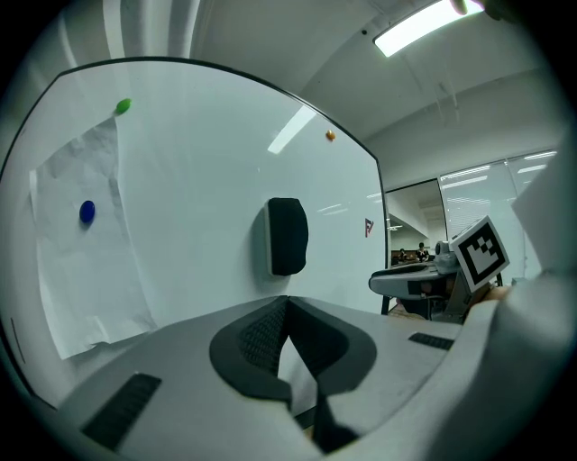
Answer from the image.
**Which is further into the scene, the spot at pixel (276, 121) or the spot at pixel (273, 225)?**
spot at pixel (276, 121)

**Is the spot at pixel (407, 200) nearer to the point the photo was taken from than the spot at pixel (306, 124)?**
no

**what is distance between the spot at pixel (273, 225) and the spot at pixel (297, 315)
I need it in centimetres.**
12.3

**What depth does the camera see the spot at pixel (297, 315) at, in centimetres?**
8.9

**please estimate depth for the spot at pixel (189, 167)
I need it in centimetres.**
15.9

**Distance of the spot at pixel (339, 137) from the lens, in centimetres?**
35.7

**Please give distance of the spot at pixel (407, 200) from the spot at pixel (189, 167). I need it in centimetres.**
317.2

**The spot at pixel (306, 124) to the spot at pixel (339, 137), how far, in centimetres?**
13.2

